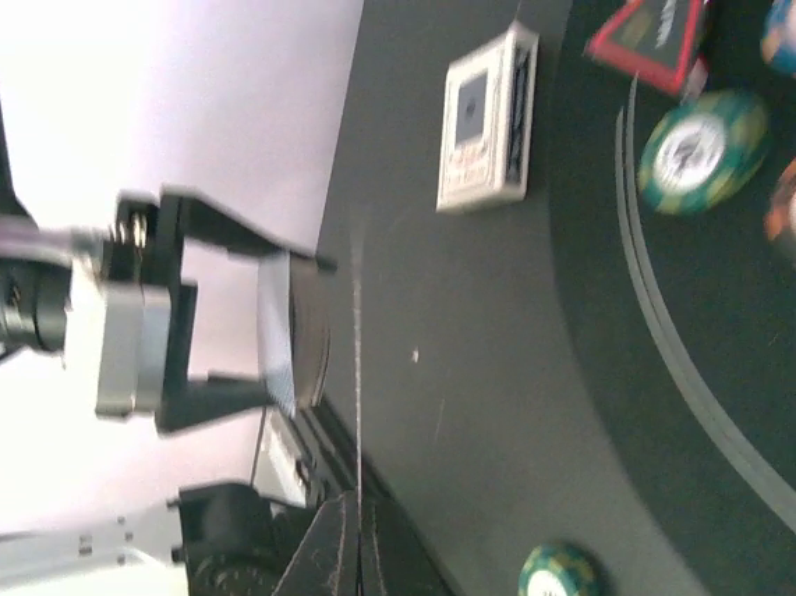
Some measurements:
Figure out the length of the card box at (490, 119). about 95 millimetres
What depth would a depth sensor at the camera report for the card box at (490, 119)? about 313 millimetres
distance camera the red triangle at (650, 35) about 227 millimetres
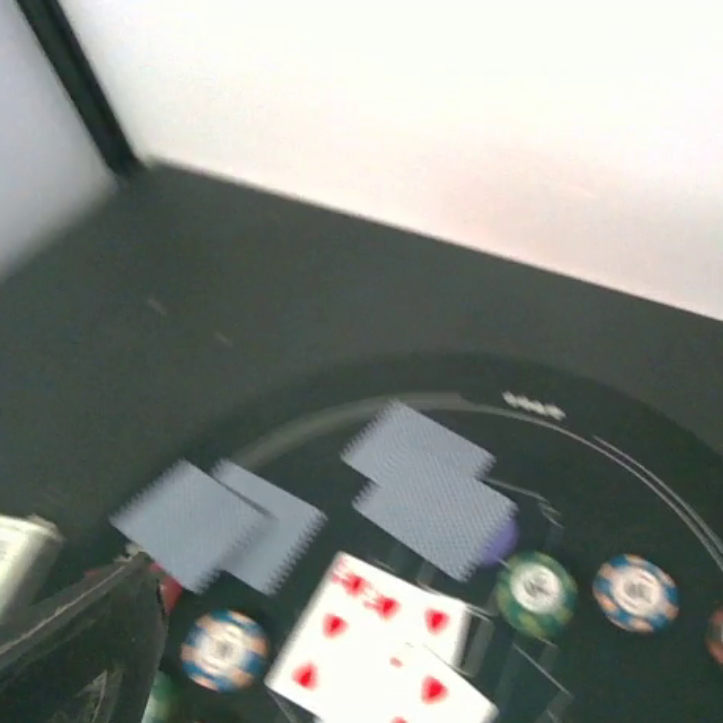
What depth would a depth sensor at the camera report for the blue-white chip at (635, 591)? about 345 millimetres
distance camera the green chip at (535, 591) about 340 millimetres
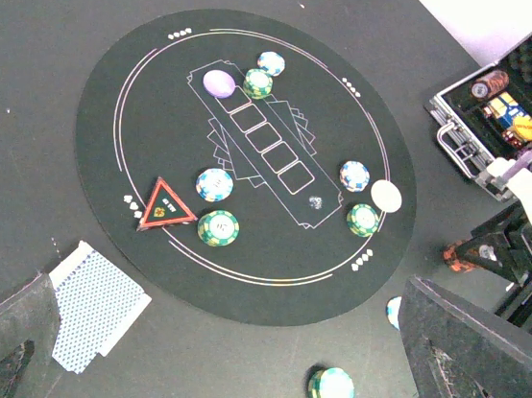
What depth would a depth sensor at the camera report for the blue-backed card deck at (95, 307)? about 343 millimetres
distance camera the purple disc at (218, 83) about 534 millimetres
